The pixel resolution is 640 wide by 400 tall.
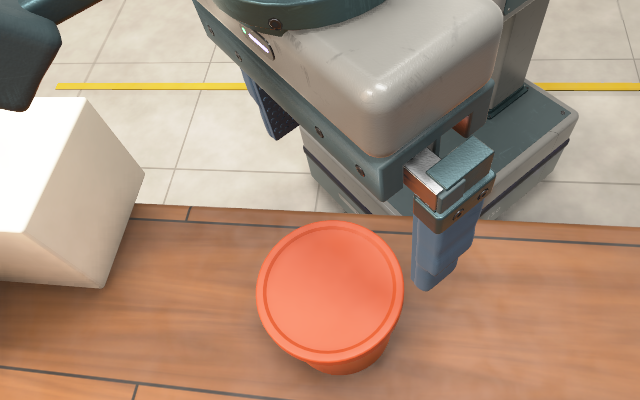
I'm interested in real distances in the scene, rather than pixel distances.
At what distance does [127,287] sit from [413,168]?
34.0cm

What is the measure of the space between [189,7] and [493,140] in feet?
4.395

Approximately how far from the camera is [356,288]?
304mm

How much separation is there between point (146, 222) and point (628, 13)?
1715 millimetres

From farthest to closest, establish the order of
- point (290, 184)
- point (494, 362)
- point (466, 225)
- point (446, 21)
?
1. point (290, 184)
2. point (494, 362)
3. point (466, 225)
4. point (446, 21)

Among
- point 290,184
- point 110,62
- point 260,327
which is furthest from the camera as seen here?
point 110,62

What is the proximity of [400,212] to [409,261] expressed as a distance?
63.0cm

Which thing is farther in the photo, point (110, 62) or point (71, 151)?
point (110, 62)

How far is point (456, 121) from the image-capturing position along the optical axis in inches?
5.75

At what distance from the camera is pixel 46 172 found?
0.346 metres

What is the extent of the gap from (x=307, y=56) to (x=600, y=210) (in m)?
1.311

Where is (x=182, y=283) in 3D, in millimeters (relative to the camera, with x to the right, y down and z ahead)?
(-116, 70, 409)

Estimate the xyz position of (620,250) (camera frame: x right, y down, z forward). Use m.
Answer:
(0.232, 0.039, 0.375)

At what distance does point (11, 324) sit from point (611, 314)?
1.561 ft

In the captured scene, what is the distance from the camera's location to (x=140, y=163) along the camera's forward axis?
1.503m

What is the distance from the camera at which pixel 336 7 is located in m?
0.121

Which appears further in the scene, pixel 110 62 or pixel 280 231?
pixel 110 62

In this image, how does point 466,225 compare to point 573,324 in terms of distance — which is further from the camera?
point 573,324

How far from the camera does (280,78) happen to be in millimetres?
159

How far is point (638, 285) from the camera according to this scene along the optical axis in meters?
0.359

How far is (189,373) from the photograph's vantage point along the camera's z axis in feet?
1.212

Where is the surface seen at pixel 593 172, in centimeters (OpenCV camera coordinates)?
(72.3, -7.3, 128.4)

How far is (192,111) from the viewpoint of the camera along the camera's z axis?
1.588m
